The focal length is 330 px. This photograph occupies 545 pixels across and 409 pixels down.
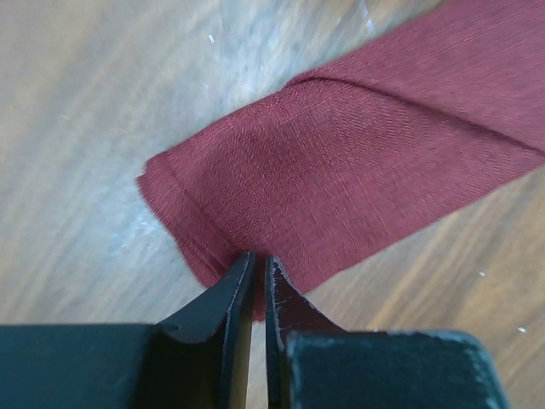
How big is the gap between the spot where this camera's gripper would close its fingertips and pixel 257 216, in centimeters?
2.1

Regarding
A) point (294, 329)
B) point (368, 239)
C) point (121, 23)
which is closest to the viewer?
point (294, 329)

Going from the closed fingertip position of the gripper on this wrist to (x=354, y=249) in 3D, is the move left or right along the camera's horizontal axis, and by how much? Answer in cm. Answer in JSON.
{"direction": "right", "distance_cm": 4.6}

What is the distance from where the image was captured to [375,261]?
17.0 centimetres

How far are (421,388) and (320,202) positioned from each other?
0.128m

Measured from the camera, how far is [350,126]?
14.9 centimetres

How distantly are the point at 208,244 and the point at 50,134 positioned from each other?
3.24 inches

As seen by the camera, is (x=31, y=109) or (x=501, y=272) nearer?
(x=31, y=109)

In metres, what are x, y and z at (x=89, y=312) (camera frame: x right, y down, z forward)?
(-0.092, 0.051, 0.160)

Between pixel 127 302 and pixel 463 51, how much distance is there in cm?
19.5

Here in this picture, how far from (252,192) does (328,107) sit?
5.1cm

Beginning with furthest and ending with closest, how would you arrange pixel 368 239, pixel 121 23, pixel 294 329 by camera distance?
pixel 368 239, pixel 121 23, pixel 294 329

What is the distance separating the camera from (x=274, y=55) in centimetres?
14.3

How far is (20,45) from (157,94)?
0.180ft

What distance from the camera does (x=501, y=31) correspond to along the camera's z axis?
0.146 metres

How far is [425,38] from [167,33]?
111mm

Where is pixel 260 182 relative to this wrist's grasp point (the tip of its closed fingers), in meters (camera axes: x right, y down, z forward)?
(0.000, -0.035, 0.003)

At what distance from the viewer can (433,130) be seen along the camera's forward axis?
155mm

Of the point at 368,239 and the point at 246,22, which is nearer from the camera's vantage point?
the point at 246,22

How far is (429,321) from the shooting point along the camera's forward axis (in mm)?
182

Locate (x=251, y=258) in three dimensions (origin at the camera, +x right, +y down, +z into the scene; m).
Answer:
(-0.011, 0.021, 0.136)

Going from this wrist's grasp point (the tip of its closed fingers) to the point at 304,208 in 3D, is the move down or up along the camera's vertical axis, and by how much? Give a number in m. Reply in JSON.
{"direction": "up", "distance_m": 0.024}

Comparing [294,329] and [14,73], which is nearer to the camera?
[294,329]

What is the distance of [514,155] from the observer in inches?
6.39

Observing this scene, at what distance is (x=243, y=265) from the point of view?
0.126 metres

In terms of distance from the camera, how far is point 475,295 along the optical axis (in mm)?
182

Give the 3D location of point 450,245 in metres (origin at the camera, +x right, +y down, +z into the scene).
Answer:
(0.091, 0.020, 0.173)
